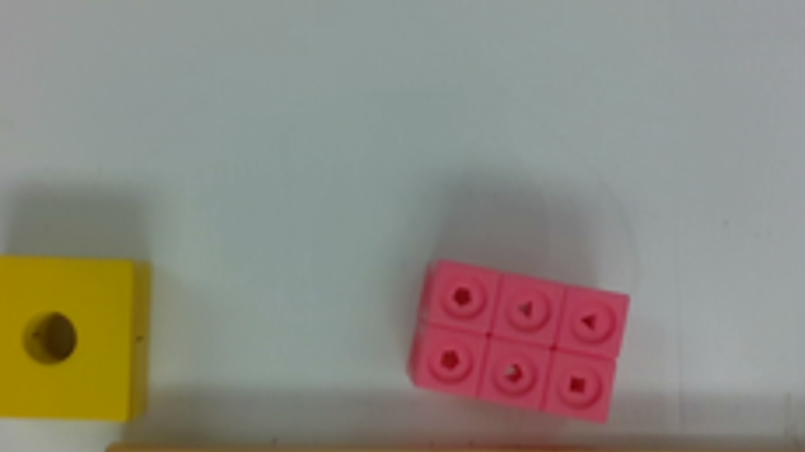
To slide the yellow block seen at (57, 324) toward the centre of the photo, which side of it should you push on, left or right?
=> Left
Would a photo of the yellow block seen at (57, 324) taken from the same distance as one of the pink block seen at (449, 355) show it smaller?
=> No
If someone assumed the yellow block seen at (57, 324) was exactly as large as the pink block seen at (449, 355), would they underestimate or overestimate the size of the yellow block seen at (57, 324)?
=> Underestimate
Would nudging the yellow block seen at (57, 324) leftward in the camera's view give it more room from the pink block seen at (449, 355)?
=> Yes
